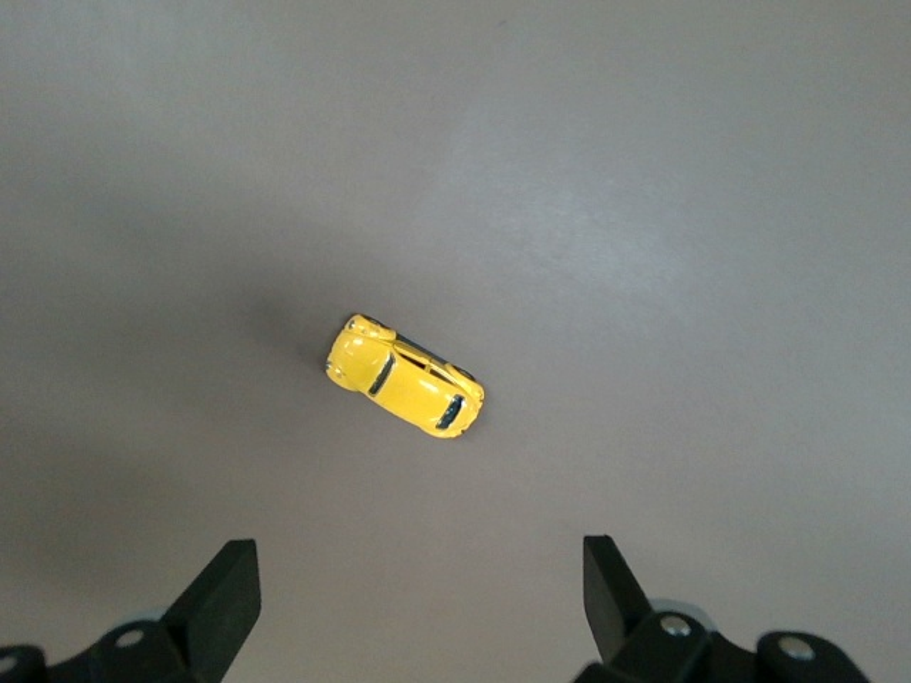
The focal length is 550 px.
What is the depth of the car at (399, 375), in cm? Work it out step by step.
True size: about 10.1 cm
Opposite edges: (335, 340), (476, 417)
Size in pixels = sqrt((476 - 335)^2 + (417 - 340)^2) = 161 px
Depth = focal length * true size / size in pixels = 550 * 10.1 / 161 = 34.5 cm
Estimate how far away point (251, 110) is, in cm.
34.0
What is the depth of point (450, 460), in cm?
38.9
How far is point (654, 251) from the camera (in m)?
0.36
